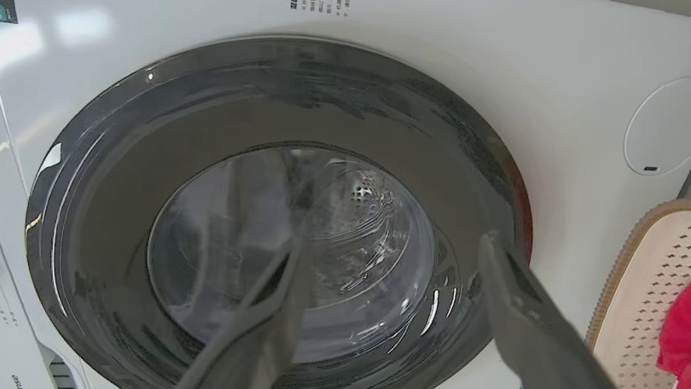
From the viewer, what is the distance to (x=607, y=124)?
0.379 metres

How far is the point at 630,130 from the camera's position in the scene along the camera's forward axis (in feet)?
1.258

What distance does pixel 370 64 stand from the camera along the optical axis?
0.305 m

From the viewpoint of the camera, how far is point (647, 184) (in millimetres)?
417

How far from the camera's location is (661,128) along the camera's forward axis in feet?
1.257

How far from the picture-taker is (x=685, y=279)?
0.378m

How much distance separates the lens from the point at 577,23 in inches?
13.00

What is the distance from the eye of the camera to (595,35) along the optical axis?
1.102 feet
